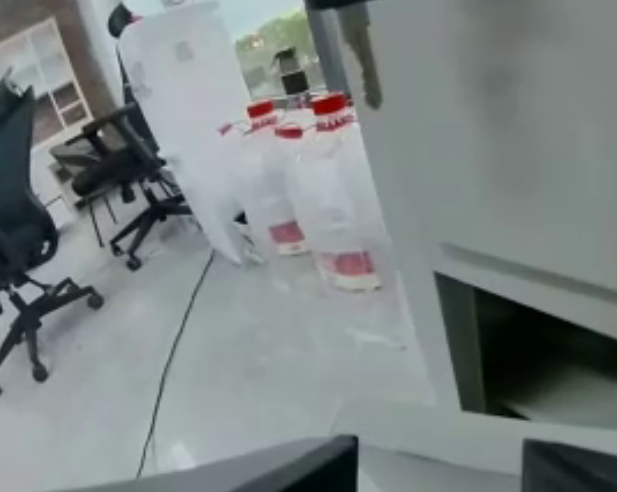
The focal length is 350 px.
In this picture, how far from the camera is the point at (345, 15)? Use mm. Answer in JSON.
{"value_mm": 78}
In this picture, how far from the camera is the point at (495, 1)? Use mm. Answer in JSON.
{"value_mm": 74}
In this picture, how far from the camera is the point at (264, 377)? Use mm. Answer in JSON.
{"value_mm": 808}
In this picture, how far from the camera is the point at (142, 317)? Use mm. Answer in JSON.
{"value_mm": 1307}
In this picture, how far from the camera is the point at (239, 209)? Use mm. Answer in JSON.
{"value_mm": 1210}
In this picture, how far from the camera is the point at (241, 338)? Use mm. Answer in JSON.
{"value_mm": 959}
